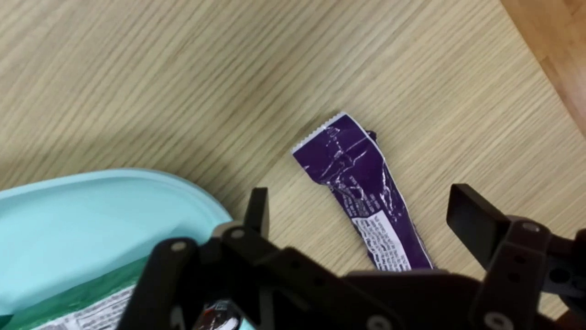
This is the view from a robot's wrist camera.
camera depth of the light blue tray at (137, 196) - 19.5 cm
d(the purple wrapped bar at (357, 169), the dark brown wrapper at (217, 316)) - 12.0 cm
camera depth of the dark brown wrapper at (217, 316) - 19.8 cm
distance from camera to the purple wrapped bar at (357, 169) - 20.1 cm
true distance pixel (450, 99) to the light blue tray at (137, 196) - 19.8 cm
